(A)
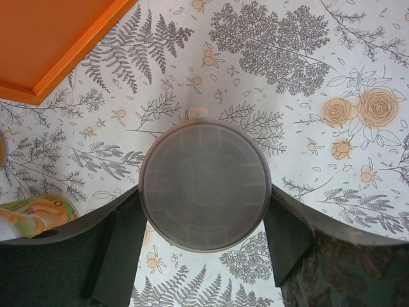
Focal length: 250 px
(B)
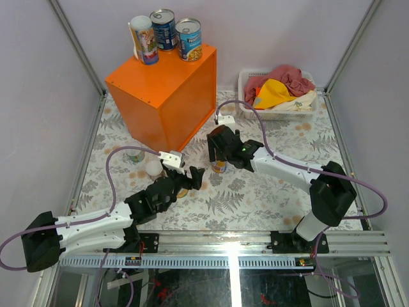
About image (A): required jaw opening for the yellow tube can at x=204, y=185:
0.066 m.
